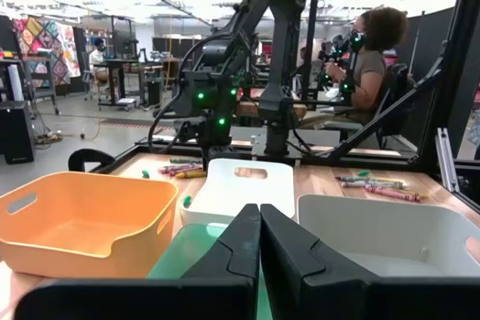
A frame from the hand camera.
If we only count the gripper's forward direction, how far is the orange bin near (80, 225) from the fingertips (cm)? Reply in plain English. The along-axis distance from the fingertips to the orange bin near (80, 225) works out to 29.2 centimeters.
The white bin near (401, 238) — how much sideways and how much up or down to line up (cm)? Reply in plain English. The gripper is lined up with the white bin near (401, 238) once it moves 21.4 centimeters right and 16.9 centimeters down.
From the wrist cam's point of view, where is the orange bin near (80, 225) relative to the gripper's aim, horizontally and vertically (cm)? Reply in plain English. The lateral and vertical move bringing the gripper in line with the orange bin near (80, 225) is 24.3 centimeters left and 17.9 centimeters down.
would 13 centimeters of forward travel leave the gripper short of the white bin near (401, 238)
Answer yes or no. Yes.
